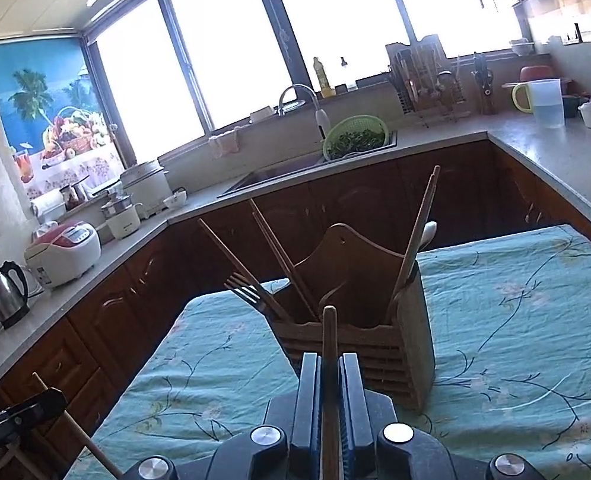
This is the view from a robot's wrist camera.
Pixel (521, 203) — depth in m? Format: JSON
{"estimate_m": 0.89}
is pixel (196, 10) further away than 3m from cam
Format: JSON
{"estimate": false}
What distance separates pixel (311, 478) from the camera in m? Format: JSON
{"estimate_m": 0.07}
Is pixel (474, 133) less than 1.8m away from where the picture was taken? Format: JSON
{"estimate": true}
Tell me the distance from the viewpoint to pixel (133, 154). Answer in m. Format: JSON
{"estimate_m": 2.48}
